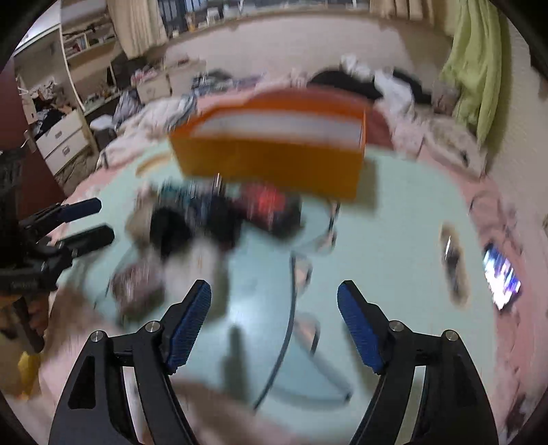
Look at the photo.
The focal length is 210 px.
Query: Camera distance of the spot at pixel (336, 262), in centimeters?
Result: 17.3 centimeters, roughly.
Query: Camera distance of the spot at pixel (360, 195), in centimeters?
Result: 22.7 centimeters, roughly.
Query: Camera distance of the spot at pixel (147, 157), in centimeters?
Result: 36.5 centimeters, roughly.
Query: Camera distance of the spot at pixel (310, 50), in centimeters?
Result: 100.0 centimeters, roughly.
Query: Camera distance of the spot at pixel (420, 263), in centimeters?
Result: 16.1 centimeters, roughly.
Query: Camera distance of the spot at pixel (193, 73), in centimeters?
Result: 126.9 centimeters, roughly.
